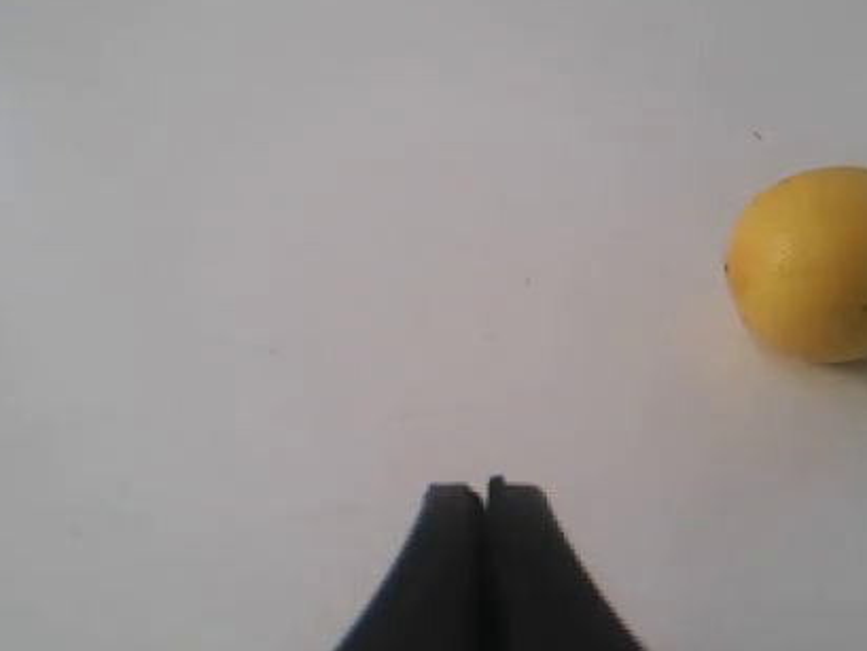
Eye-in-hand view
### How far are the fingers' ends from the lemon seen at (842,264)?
185 mm

